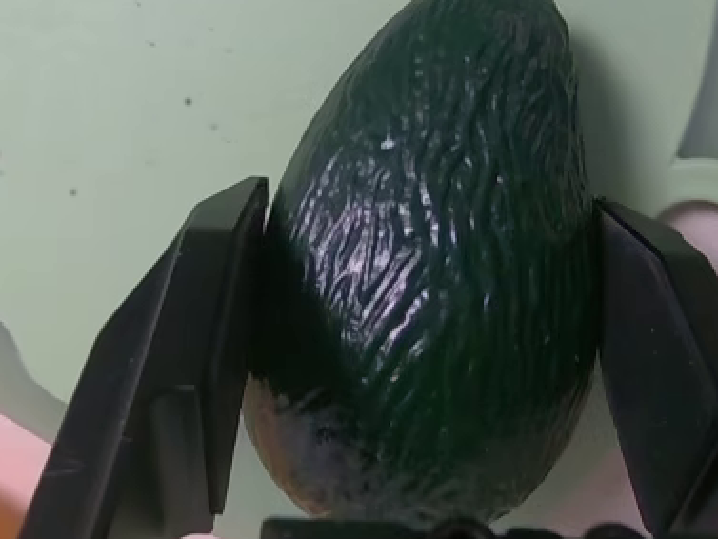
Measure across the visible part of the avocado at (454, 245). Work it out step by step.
True size: about 4.7 cm
Edges: (267, 225), (598, 261)
Size in the image = sqrt((598 - 267)^2 + (261 - 225)^2) = 333 px
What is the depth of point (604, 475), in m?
0.151
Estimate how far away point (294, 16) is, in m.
0.158
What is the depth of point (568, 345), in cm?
10.0
